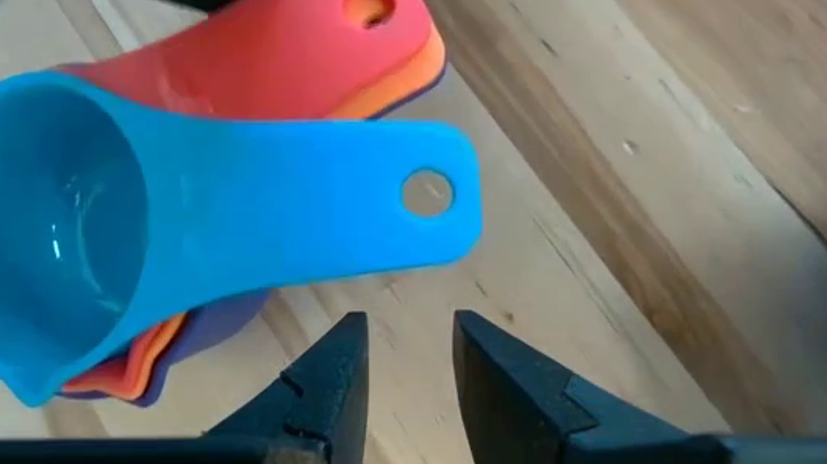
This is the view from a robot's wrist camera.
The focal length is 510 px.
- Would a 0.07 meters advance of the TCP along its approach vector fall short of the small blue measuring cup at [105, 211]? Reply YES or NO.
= NO.
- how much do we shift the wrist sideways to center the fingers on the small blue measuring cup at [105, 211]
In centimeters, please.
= left 8.7
